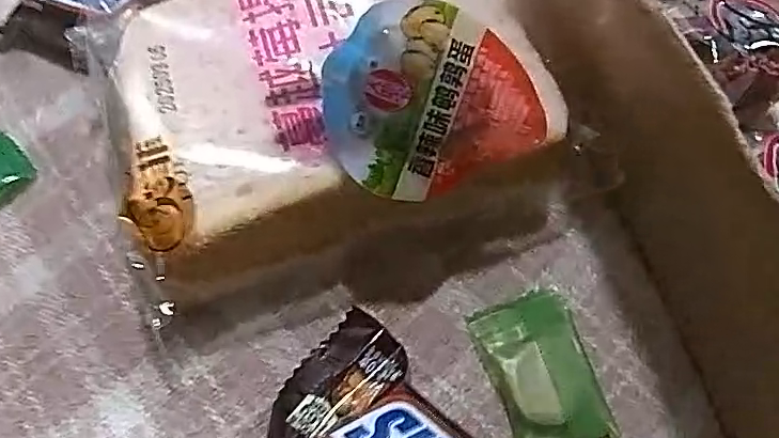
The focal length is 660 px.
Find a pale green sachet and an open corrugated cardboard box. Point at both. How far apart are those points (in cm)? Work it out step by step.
Pale green sachet: at (546, 389), depth ≈ 14.9 cm
Open corrugated cardboard box: at (637, 106), depth ≈ 13.9 cm
Difference across the image ≈ 6.7 cm
Depth difference = 14.9 - 13.9 = 1.0 cm
Distance = √(difference across the image² + depth difference²) = √(6.7² + 1.0²) = 6.8 cm
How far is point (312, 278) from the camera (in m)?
0.160
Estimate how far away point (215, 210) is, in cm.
13.1
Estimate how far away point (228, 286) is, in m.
0.146
